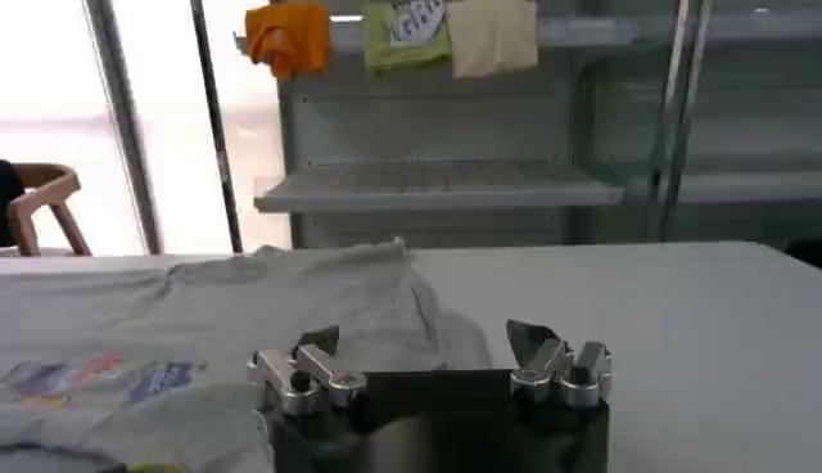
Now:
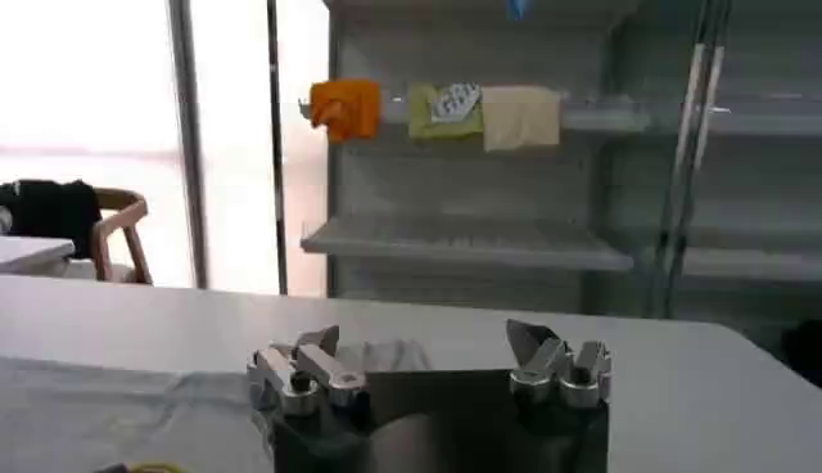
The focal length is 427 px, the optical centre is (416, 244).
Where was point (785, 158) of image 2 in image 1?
[773, 71]
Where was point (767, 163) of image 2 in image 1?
[755, 78]
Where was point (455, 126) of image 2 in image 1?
[418, 51]
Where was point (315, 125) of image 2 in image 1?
[255, 61]
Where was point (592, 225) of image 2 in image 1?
[575, 158]
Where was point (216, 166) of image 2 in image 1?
[154, 127]
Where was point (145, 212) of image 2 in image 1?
[77, 186]
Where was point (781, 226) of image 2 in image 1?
[768, 146]
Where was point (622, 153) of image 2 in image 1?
[603, 76]
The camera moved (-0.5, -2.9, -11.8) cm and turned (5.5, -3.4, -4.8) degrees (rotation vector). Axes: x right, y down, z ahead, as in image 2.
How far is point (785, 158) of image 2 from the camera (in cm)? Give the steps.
Match in image 1: (773, 71)
Lens distortion: small
With the camera's turn undone = (773, 71) rotated by (-5.5, 3.4, 4.8) degrees = (818, 141)
Disparity in x = 818 − 785 = 33 px
Pixels from centre = 818 − 416 = 402 px
Depth = (focal length × move right − pixels from centre × move ahead) / disparity = (427 × (-0.5) − 402 × (-11.8)) / 33 = (-213.5 − (-4743.6)) / 33 = 4530.1 / 33 = 137.3 cm
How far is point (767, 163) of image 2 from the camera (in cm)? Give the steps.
Match in image 1: (755, 78)
Lens distortion: small
With the camera's turn undone = (755, 78) rotated by (-5.5, 3.4, 4.8) degrees = (799, 147)
Disparity in x = 799 − 767 = 32 px
Pixels from centre = 799 − 416 = 383 px
Depth = (focal length × move right − pixels from centre × move ahead) / disparity = (427 × (-0.5) − 383 × (-11.8)) / 32 = (-213.5 − (-4519.4)) / 32 = 4305.9 / 32 = 134.6 cm
